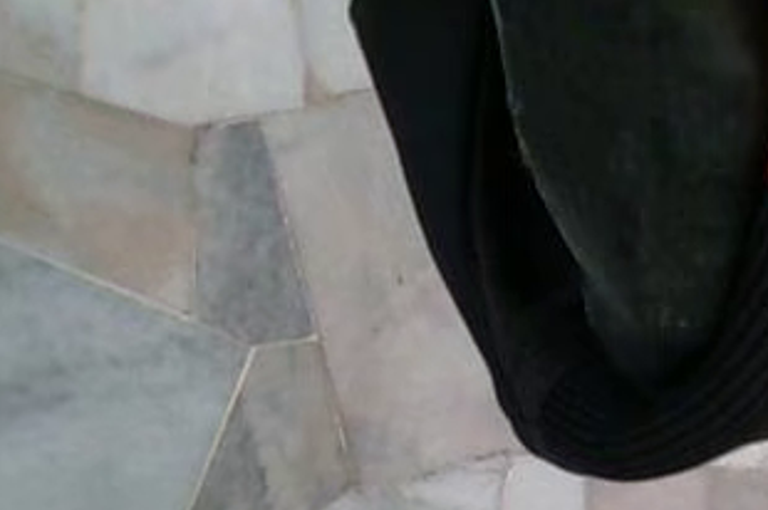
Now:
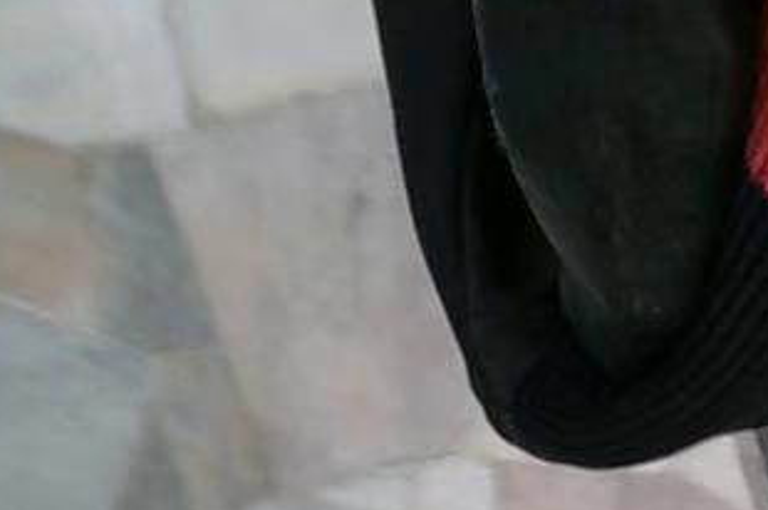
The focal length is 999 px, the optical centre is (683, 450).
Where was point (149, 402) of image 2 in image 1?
[237, 392]
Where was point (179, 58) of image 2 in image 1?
[302, 34]
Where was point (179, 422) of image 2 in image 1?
[266, 413]
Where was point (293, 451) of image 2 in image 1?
[381, 444]
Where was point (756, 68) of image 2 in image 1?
on the gripper
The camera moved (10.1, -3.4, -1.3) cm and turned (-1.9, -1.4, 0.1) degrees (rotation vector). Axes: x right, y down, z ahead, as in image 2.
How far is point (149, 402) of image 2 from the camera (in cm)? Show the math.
In image 1: (237, 392)
Lens distortion: small
Corrected for the turn = (237, 392) rotated by (1.9, 1.4, -0.1) degrees = (265, 360)
Parallax in x = 265 - 149 = 116 px
Pixels from centre = 265 - 683 = -418 px
Depth = (focal length · move right - pixels from centre · move ahead) / parallax = (999 · 10.1 - (-418) · (-1.3)) / 116 = (10089.9 - 543.4) / 116 = 9546.5 / 116 = 82.3 cm
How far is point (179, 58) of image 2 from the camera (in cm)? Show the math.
In image 1: (302, 34)
Lens distortion: small
Corrected for the turn = (302, 34) rotated by (1.9, 1.4, -0.1) degrees = (324, -1)
Parallax in x = 324 - 179 = 145 px
Pixels from centre = 324 - 683 = -359 px
Depth = (focal length · move right - pixels from centre · move ahead) / parallax = (999 · 10.1 - (-359) · (-1.3)) / 145 = (10089.9 - 466.7) / 145 = 9623.2 / 145 = 66.4 cm
